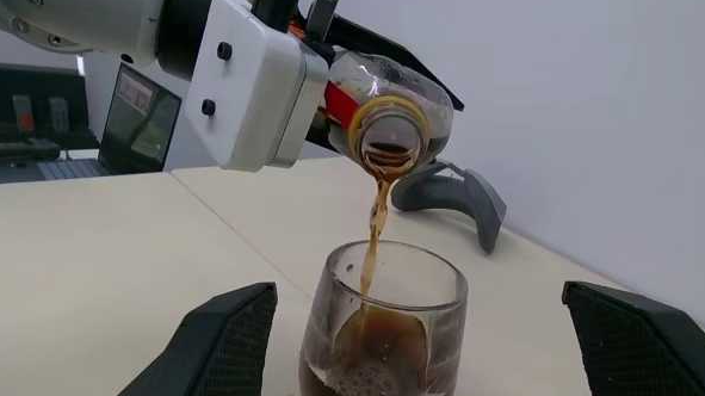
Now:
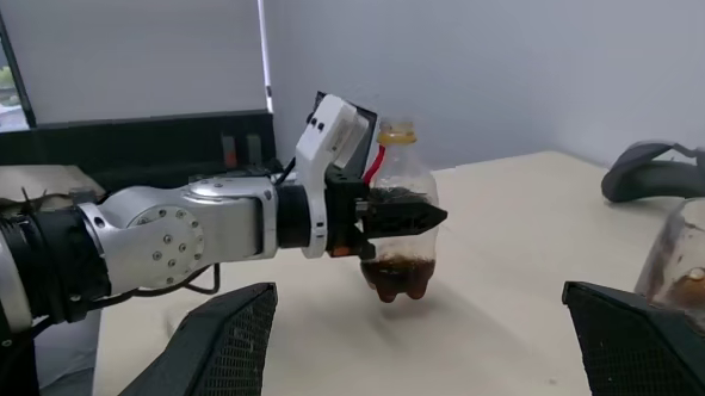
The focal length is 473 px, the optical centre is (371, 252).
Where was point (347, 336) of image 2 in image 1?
[96, 339]
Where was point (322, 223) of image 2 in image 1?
moved
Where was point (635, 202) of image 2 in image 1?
[420, 212]
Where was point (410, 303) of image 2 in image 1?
hidden
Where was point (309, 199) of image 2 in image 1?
moved
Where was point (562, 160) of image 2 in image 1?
hidden
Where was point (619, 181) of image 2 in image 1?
[407, 192]
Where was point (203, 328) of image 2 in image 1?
on the gripper
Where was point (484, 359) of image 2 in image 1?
hidden
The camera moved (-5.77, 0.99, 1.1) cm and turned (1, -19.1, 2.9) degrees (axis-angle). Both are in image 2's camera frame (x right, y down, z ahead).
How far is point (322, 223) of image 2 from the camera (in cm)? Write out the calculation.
Same point in image 1: it moved, so can't triangulate
Depth ≈ 33.9 cm
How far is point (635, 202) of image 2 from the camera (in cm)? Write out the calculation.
Same point in image 1: (420, 212)
Lens distortion: small
Corrected for the turn = (420, 212) rotated by (-1, 19.1, -2.9) degrees = (589, 210)
Disparity in x = 589 - 635 = -46 px
Pixels from centre = 589 - 371 = 218 px
Depth = (focal length · move right - pixels from centre · move ahead) / disparity = (473 · (-5.77) - 218 · 1.1) / (-46) = (-2729.21 - 239.8) / (-46) = -2969.01 / (-46) = 64.5 cm
